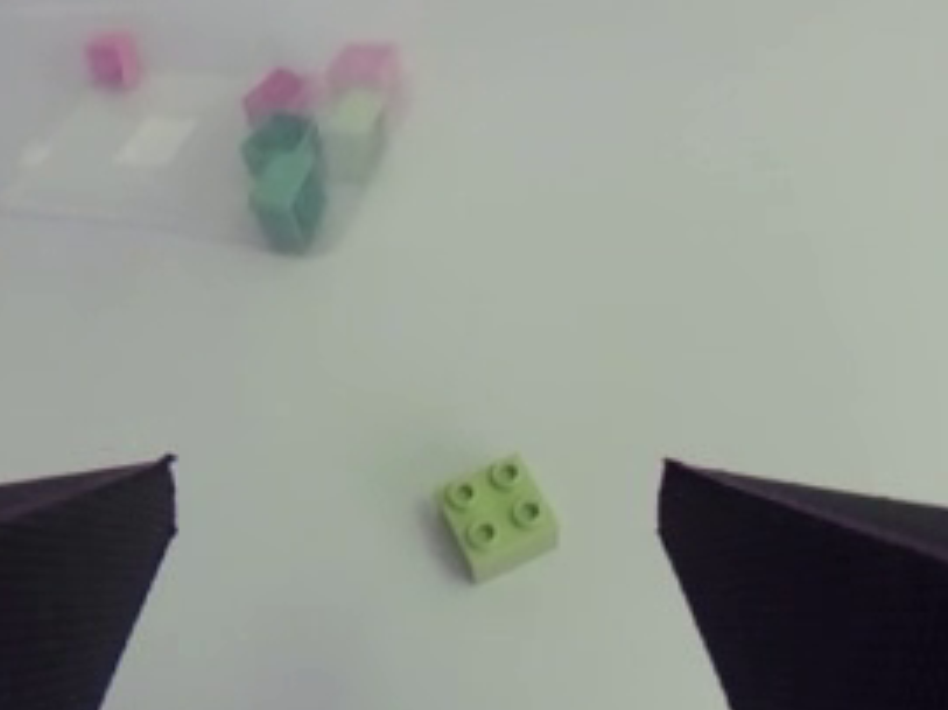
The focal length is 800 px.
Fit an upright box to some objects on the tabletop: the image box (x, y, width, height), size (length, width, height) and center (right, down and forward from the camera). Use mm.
1. light green toy brick: [437, 455, 123, 129], [34, 31, 22], [8, 57, 267] mm

